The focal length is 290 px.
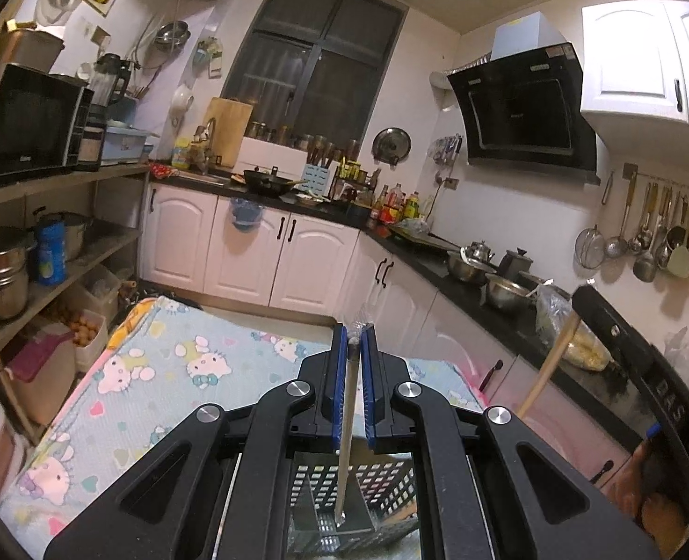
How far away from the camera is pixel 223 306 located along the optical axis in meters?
1.61

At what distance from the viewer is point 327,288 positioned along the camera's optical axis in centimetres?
173.8

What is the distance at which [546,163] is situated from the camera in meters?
0.98

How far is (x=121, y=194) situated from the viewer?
46.14 inches

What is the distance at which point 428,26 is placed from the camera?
1676 millimetres

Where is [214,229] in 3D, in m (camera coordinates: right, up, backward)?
(-0.699, 0.261, -1.423)

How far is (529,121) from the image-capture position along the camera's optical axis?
96.8 centimetres

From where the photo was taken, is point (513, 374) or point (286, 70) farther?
point (286, 70)

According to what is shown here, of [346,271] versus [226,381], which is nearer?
[226,381]

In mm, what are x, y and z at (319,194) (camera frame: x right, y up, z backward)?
(-179, 605, -1992)

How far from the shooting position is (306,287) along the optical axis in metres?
1.70

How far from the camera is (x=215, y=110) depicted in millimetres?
1569

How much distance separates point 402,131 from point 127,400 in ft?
7.27

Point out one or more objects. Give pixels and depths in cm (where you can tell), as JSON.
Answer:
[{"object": "black counter", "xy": [470, 294], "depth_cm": 79.7}, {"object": "light blue cartoon-cat cloth", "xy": [175, 369], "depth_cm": 41.2}, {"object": "dark perforated utensil basket", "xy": [386, 486], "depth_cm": 27.2}, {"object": "thin chopstick", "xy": [345, 434]}]

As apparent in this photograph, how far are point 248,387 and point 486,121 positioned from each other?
5.240ft

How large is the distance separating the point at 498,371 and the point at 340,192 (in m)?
1.65

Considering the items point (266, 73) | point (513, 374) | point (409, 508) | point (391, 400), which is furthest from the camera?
point (266, 73)

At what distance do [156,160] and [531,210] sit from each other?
7.009 ft
